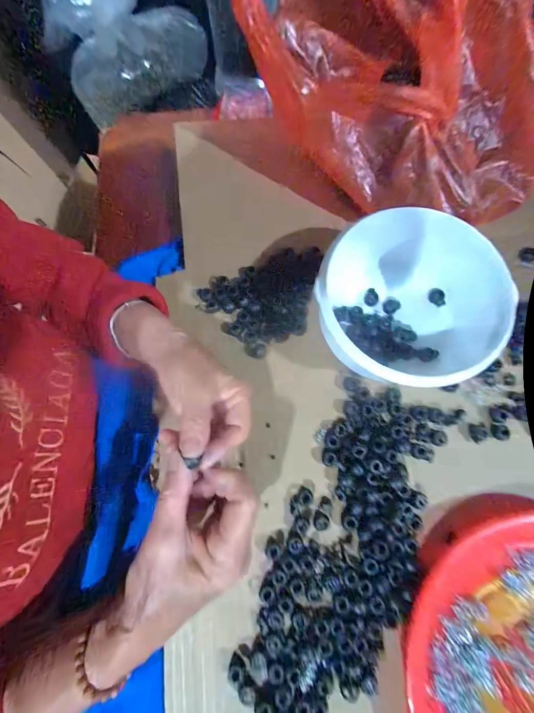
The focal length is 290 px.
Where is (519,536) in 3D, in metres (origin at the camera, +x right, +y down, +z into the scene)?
(0.230, 0.164, 0.260)

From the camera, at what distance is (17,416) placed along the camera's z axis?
0.199 m

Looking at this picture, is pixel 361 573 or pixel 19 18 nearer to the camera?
pixel 361 573

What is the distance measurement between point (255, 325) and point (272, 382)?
0.064 m

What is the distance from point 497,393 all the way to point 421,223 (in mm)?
188

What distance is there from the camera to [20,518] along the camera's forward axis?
19.0cm

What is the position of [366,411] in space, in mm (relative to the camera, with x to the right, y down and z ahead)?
(100, 56, 288)

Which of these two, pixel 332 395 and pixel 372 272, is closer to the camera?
pixel 332 395

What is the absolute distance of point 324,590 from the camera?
0.813ft

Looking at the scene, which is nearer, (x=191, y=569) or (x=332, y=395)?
(x=191, y=569)

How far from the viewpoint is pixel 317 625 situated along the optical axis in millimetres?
241

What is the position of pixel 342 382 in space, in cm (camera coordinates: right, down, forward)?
(8.0, 2.7, 30.2)

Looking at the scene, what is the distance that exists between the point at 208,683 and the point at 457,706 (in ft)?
0.655

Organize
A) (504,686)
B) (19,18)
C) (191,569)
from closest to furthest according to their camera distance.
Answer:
(191,569) < (504,686) < (19,18)

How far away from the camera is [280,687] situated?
0.744ft

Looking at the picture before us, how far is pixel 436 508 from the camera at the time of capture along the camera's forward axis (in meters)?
0.268

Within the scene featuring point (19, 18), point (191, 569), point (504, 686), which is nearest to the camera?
point (191, 569)

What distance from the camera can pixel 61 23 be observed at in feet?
1.953

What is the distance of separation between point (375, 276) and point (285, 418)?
7.80 inches

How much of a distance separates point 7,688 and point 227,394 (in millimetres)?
249

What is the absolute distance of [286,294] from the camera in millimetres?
318

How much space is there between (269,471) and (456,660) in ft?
0.681

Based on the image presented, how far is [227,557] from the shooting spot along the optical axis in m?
0.175
